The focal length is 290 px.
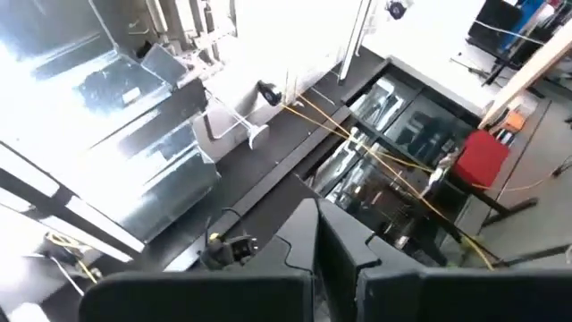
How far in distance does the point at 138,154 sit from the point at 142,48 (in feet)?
2.987

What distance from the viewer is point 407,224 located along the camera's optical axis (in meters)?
2.518

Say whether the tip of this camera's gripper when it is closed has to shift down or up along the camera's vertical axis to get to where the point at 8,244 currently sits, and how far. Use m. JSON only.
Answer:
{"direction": "down", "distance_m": 0.632}

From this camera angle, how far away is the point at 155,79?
91.14 inches

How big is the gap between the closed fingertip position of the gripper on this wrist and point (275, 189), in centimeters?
371.6

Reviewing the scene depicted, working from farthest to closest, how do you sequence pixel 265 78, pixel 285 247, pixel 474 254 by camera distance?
1. pixel 265 78
2. pixel 474 254
3. pixel 285 247

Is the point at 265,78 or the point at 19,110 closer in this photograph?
the point at 19,110

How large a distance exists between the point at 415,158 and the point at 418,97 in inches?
39.63

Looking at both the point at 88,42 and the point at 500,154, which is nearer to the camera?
the point at 88,42

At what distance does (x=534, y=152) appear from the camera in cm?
341.9

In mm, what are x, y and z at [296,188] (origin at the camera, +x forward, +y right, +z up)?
(3841, 61, -357)

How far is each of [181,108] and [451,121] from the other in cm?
354.5

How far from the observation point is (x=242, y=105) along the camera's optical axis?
11.132 feet

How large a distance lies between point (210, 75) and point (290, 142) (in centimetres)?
157.3

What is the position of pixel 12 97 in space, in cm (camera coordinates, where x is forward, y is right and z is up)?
(173.3, -168.5, 38.6)

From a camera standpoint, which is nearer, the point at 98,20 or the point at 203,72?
the point at 98,20

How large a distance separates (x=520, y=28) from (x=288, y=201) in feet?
9.743

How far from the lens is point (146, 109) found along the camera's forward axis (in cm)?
235.5

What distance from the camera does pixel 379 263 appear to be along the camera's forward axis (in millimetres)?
61

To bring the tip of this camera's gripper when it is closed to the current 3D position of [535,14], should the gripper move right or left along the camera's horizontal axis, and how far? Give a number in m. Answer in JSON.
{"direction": "right", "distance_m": 2.085}

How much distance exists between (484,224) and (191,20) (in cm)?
360.7

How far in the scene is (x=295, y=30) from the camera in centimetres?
318.6

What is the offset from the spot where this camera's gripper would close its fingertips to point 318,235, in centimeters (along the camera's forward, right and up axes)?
(-2.3, -0.3, -0.3)

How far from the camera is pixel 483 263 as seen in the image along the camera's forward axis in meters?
2.636

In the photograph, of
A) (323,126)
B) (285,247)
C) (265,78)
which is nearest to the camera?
(285,247)

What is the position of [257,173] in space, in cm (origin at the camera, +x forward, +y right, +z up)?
(377.3, -43.8, -15.4)

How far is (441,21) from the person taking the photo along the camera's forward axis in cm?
352.7
